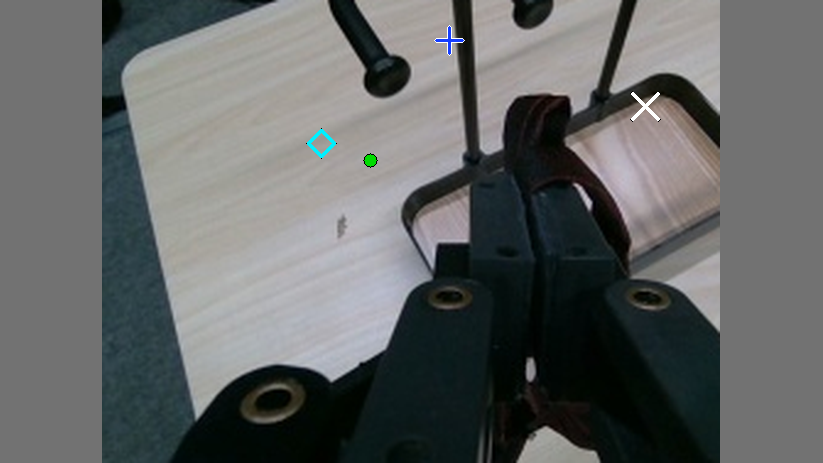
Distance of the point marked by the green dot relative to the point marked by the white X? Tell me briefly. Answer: About 18.4 centimeters, straight-line.
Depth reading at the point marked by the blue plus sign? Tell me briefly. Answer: The depth is 39.5 centimeters.
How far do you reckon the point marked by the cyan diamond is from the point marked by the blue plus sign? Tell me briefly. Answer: Roughly 12.3 centimeters.
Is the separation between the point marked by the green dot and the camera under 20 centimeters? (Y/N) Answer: N
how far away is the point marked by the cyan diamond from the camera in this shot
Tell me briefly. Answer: Around 37.4 centimeters.
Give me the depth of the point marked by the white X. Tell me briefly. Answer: About 32.9 centimeters from the camera.
